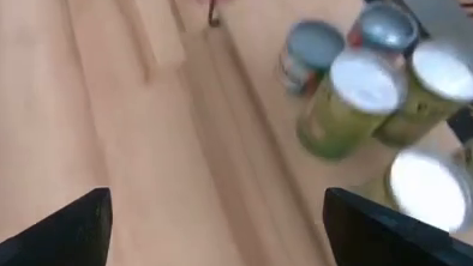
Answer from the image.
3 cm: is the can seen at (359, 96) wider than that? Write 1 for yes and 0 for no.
1
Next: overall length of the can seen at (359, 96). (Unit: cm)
My estimate is 11.2 cm.
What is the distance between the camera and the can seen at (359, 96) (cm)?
The can seen at (359, 96) sits about 33.2 cm away.
